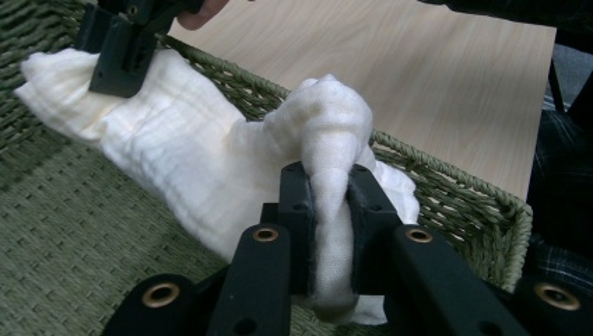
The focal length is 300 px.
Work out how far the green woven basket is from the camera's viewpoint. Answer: About 25.1 cm from the camera.
